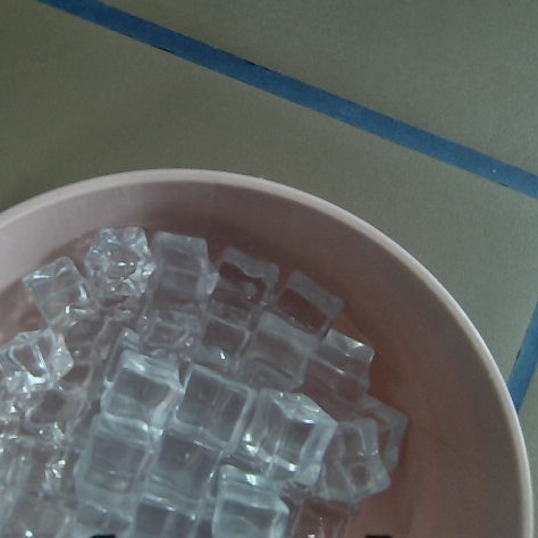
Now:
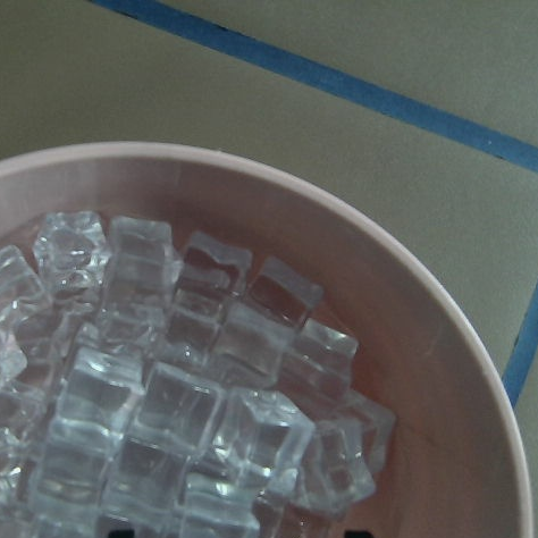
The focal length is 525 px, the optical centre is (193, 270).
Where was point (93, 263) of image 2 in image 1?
[137, 274]
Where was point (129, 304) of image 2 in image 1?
[169, 311]
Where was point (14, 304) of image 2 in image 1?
[66, 309]
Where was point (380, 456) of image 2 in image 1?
[393, 456]
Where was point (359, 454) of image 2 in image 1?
[375, 452]
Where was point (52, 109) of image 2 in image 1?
[95, 134]
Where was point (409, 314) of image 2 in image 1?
[423, 324]
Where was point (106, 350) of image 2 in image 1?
[146, 352]
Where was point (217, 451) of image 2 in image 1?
[247, 446]
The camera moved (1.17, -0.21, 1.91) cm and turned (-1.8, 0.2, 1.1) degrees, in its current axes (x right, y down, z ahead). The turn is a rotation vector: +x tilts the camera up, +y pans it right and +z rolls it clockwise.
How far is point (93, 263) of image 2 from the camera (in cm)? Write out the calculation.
Same point in image 1: (137, 274)
Lens distortion: small
Corrected for the turn = (137, 274) rotated by (1.8, -0.2, -1.1) degrees = (135, 259)
Shift in x = 135 − 93 = 42 px
Pixels from centre = 135 − 193 = -58 px
Depth = (focal length × move right − pixels from centre × move ahead) ÷ shift = (525 × 1.17 − (-58) × 1.91) ÷ 42 = (614.25 − (-110.78)) ÷ 42 = 725.03 ÷ 42 = 17.3 cm
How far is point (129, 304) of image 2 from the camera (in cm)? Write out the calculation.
Same point in image 1: (169, 311)
Lens distortion: small
Corrected for the turn = (169, 311) rotated by (1.8, -0.2, -1.1) degrees = (168, 295)
Shift in x = 168 − 129 = 39 px
Pixels from centre = 168 − 193 = -25 px
Depth = (focal length × move right − pixels from centre × move ahead) ÷ shift = (525 × 1.17 − (-25) × 1.91) ÷ 39 = (614.25 − (-47.75)) ÷ 39 = 662 ÷ 39 = 17.0 cm
